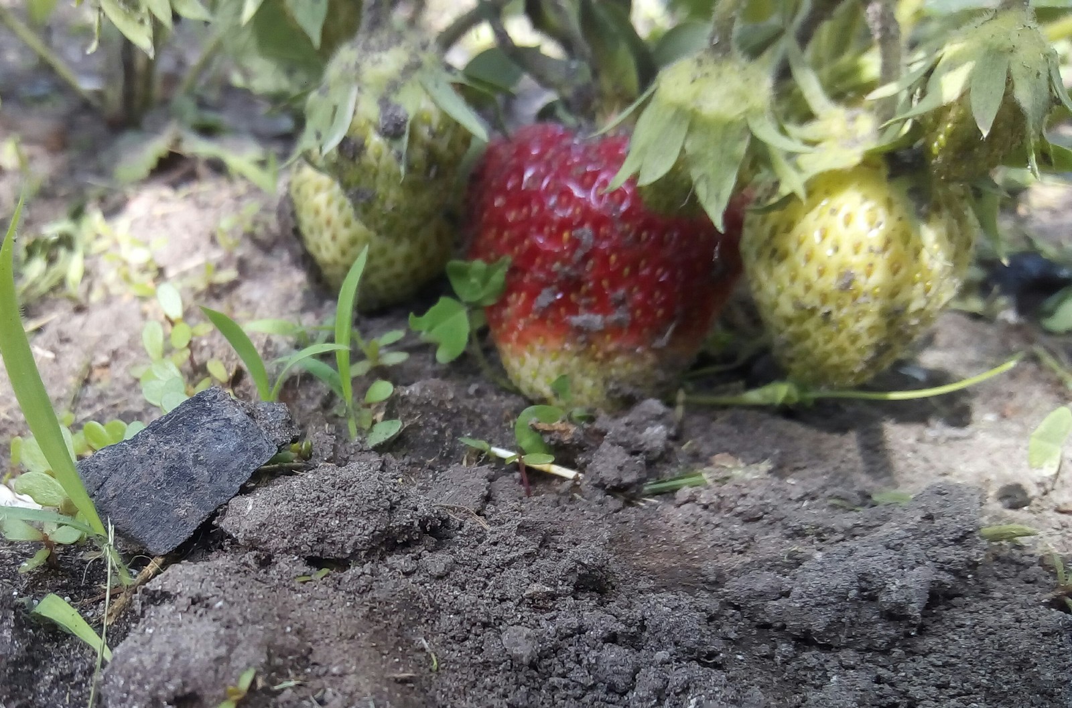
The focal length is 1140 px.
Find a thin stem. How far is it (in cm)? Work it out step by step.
Location: (921, 391)
Edge pixels: (814, 398), (1020, 359)
Span in pixels = √((1020 - 814)² + (398 - 359)²) = 210 px
True span ≈ 2.8 cm
Depth = focal length × true span / span in pixels = 1140 × 2.8 / 210 = 15.2 cm
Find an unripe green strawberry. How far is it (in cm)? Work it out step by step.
Location: (380, 168)
Edge pixels: (375, 307), (386, 31)
Span in pixels = √((386 - 375)² + (307 - 31)²) = 276 px
True span ≈ 3.7 cm
Depth = focal length × true span / span in pixels = 1140 × 3.7 / 276 = 15.3 cm
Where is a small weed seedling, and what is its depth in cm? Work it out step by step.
Location: (321, 370)
Edge pixels: (202, 307), (392, 391)
Span in pixels = √((392 - 202)² + (391 - 307)²) = 208 px
True span ≈ 2.6 cm
Depth = focal length × true span / span in pixels = 1140 × 2.6 / 208 = 14.2 cm
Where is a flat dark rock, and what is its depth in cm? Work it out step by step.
Location: (183, 467)
Edge pixels: (102, 514), (284, 407)
Span in pixels = √((284 - 102)² + (514 - 407)²) = 211 px
True span ≈ 2.3 cm
Depth = focal length × true span / span in pixels = 1140 × 2.3 / 211 = 12.4 cm
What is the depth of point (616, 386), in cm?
15.5
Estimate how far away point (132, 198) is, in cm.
20.1
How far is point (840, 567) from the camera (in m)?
0.124
